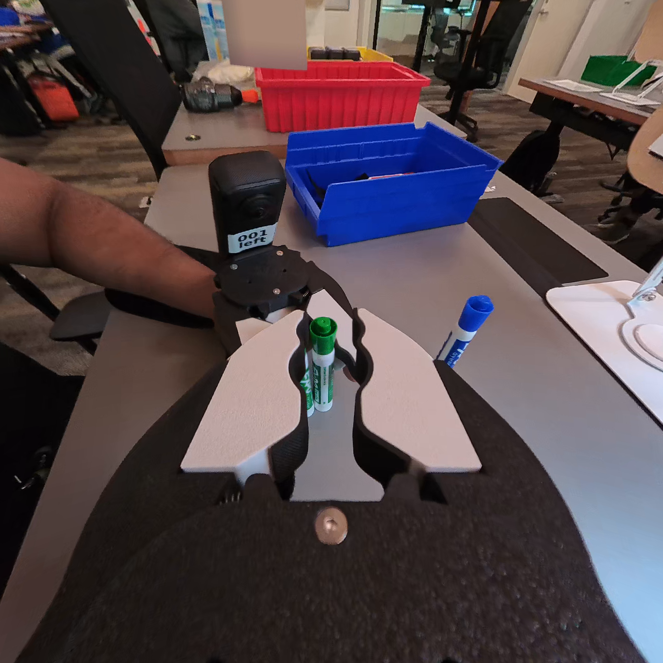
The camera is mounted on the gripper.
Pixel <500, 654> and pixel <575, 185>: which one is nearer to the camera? Pixel <500, 654>.
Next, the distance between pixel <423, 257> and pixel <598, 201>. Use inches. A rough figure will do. 111 inches.
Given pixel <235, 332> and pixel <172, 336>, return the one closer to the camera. Pixel <235, 332>.
